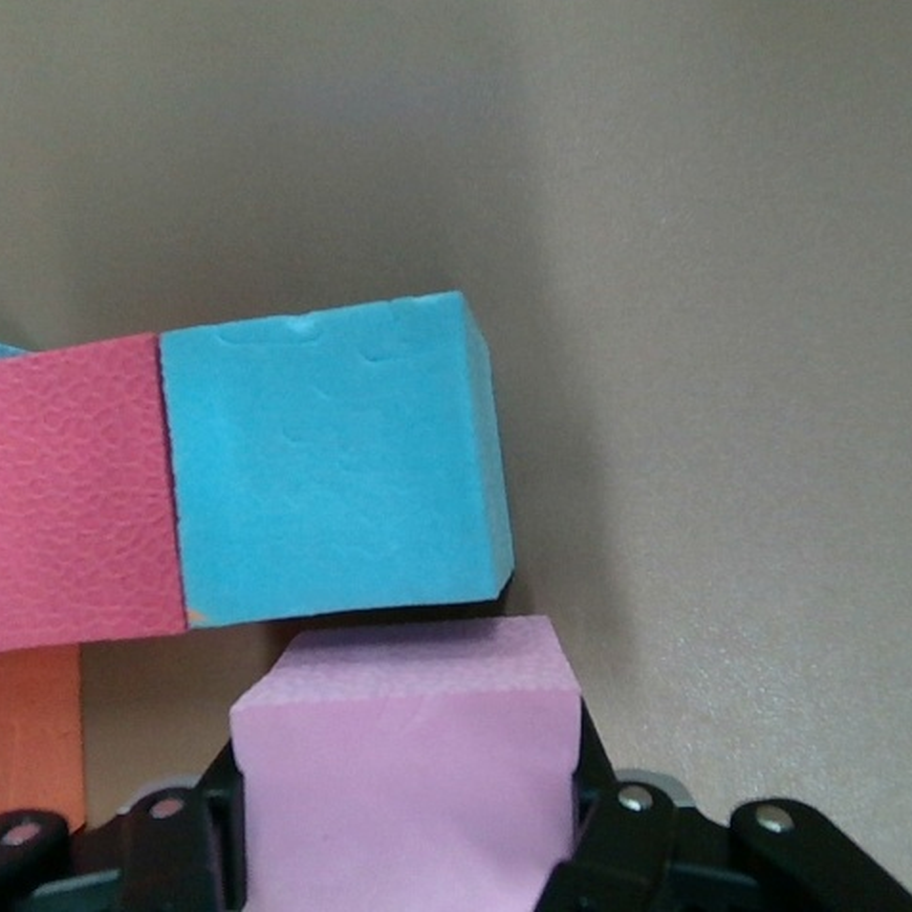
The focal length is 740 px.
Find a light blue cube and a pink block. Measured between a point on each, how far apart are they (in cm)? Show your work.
Light blue cube: at (341, 480), depth: about 13.9 cm
Pink block: at (35, 482), depth: about 14.8 cm
Offset across the image: about 6.3 cm
Depth offset = 14.8 - 13.9 = 0.9 cm
Straight-line distance = sqrt(offset across the image^2 + depth offset^2) = sqrt(6.3^2 + 0.9^2) = 6.4 cm
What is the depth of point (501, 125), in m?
0.201
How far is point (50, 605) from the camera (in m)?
0.146
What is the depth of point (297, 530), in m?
0.139
